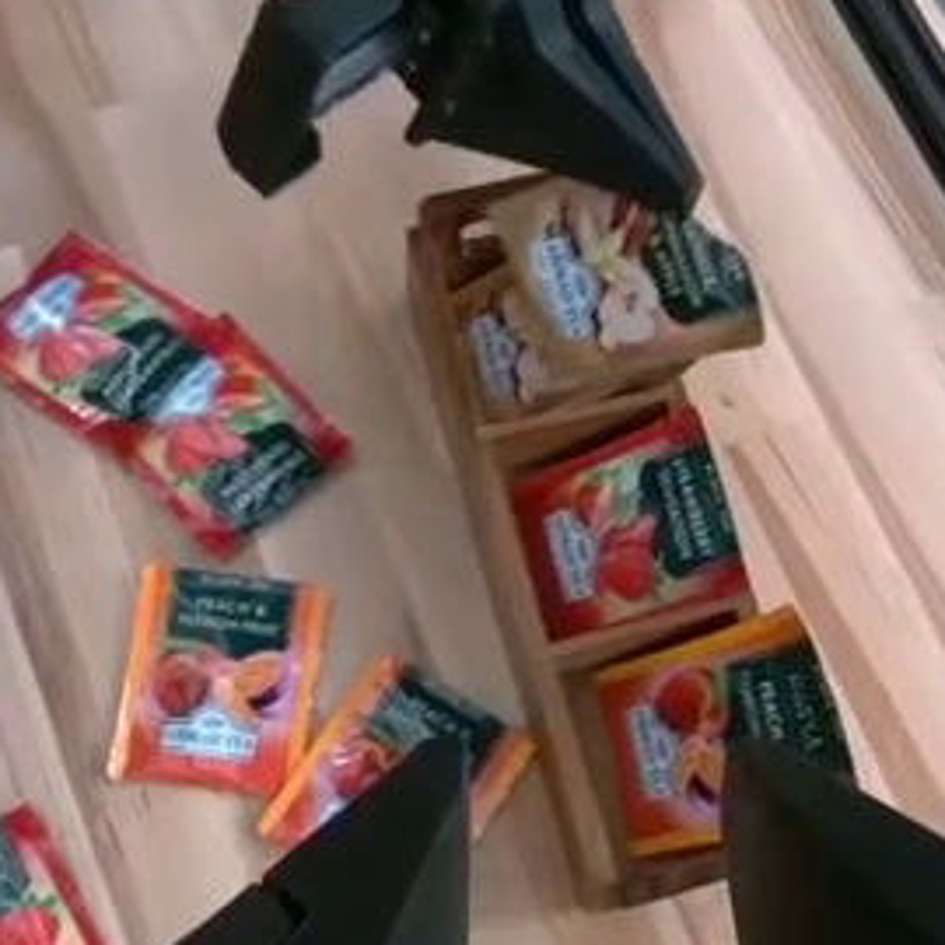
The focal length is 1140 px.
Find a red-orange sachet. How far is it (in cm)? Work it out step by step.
Pixel: (642, 512)
Edges: (603, 442), (649, 618)
Span in the image = √((649 − 603)² + (618 − 442)²) = 182 px
Actual span ≈ 6.4 cm
Distance = focal length × actual span ÷ span in the image = 1140 × 6.4 ÷ 182 = 40.1 cm
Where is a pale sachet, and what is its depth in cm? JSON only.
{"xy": [635, 271], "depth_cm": 35.6}
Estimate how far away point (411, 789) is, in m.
0.092
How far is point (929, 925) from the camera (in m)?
0.068
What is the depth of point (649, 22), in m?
0.489
